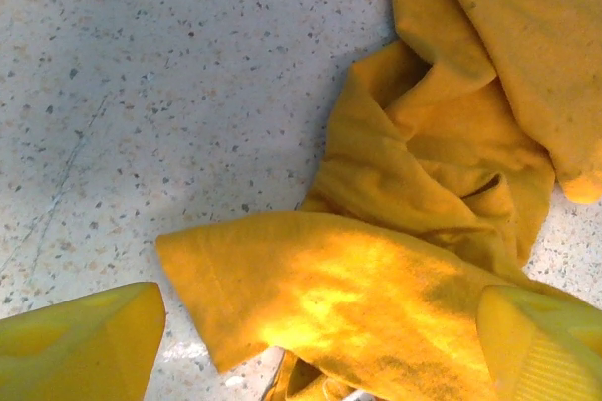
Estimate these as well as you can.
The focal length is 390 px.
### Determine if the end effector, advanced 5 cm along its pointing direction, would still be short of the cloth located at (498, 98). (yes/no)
Yes.

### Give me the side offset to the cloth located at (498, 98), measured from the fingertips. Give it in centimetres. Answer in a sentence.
The arm's lateral step to align the jaws with the cloth located at (498, 98) is 9.4 cm right.

